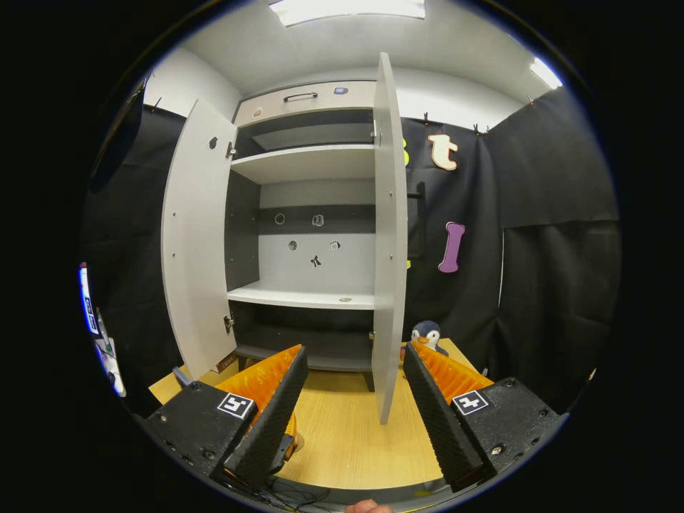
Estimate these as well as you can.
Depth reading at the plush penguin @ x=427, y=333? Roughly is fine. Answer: 58 centimetres
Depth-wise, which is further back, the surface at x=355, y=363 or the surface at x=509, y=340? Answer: The surface at x=509, y=340
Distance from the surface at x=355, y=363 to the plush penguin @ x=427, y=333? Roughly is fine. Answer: 24 centimetres
